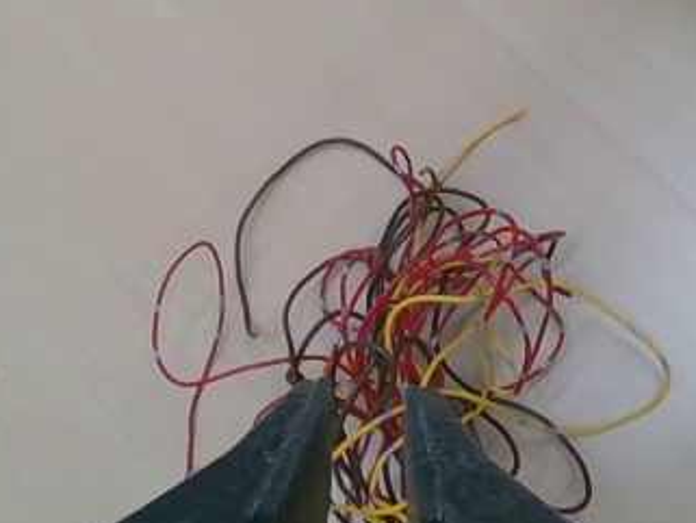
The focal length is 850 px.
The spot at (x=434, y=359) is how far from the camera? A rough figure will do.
In this image, the depth of the spot at (x=434, y=359) is roughly 25cm.
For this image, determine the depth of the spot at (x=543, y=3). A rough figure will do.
From where the picture was taken, the spot at (x=543, y=3) is about 29cm away.
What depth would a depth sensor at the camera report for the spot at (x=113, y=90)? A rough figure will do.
The z-distance from the camera to the spot at (x=113, y=90) is 34cm.
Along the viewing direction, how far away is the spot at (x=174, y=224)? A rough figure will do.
The distance between the lens and the spot at (x=174, y=224) is 31cm.
